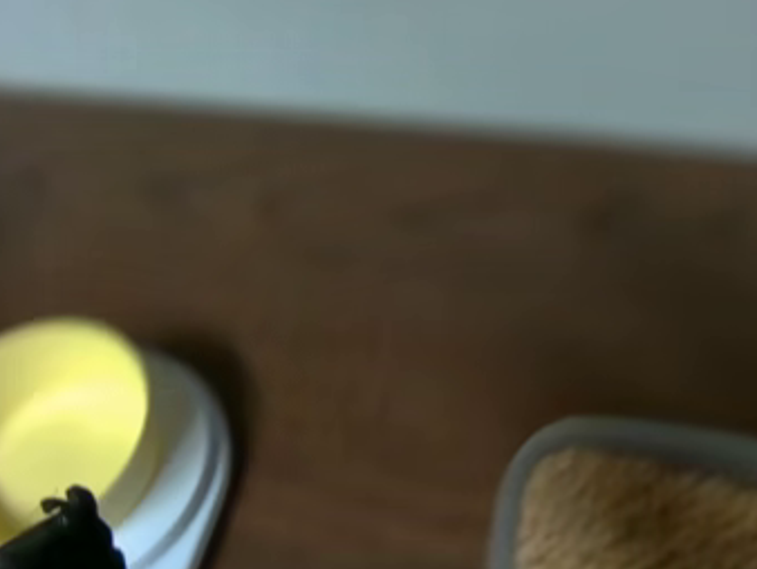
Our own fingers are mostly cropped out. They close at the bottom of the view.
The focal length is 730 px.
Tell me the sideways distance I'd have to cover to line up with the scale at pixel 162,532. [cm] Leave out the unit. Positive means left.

+14.9

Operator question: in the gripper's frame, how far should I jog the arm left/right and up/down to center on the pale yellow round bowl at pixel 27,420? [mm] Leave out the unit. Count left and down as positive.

(+236, +157)

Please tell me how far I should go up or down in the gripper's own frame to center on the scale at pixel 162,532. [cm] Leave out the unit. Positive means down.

+19.1

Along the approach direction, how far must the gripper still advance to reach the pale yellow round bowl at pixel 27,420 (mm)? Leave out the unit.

256

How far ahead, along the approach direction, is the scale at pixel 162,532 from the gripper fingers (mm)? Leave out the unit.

207

